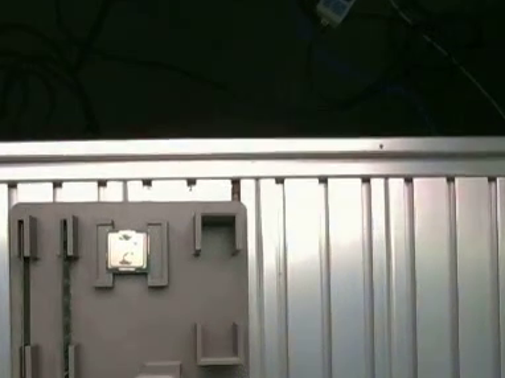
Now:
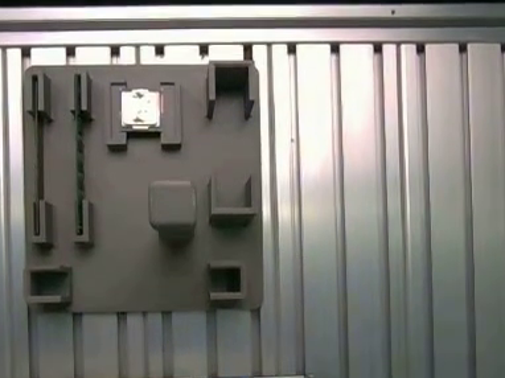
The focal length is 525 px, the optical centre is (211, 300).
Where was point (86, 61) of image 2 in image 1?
[73, 197]
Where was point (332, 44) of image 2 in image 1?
[320, 178]
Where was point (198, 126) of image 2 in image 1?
[185, 264]
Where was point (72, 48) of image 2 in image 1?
[59, 182]
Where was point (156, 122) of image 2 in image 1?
[143, 264]
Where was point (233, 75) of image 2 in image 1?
[220, 219]
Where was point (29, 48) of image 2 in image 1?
[16, 183]
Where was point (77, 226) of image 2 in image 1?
[63, 372]
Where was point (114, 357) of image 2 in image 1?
out of view
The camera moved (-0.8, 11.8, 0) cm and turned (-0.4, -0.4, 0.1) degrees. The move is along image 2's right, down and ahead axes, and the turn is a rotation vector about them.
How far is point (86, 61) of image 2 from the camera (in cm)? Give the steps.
In image 1: (73, 197)
Lens distortion: small
With the camera's turn undone = (73, 197) rotated by (0.4, 0.4, -0.1) degrees = (77, 194)
Shift in y = 194 - 61 = 133 px
Pixels from centre = 194 - 300 = -106 px
Depth = (focal length * move down - pixels from centre * move ahead) / shift = (525 * 11.8 - (-106) * 0) / 133 = (6195 - 0) / 133 = 6195 / 133 = 46.6 cm
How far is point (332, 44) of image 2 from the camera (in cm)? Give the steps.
In image 1: (320, 178)
Lens distortion: small
With the camera's turn undone = (320, 178) rotated by (0.4, 0.4, -0.1) degrees = (324, 174)
Shift in y = 174 - 44 = 130 px
Pixels from centre = 174 - 300 = -126 px
Depth = (focal length * move down - pixels from centre * move ahead) / shift = (525 * 11.8 - (-126) * 0) / 130 = (6195 - 0) / 130 = 6195 / 130 = 47.7 cm
